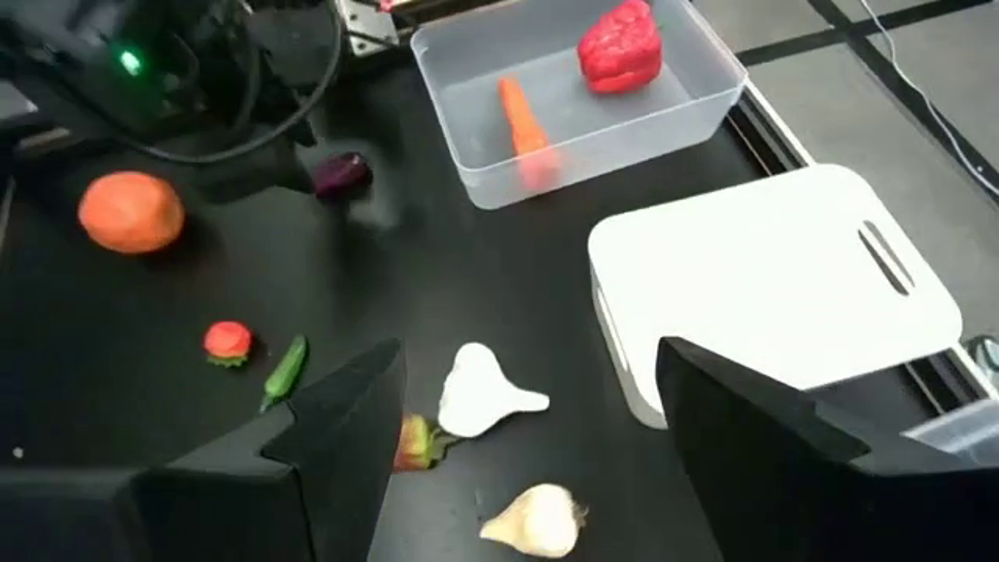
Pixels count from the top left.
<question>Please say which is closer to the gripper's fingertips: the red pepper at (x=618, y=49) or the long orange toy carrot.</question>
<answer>The long orange toy carrot</answer>
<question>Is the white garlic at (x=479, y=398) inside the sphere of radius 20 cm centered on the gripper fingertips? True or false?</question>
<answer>False</answer>
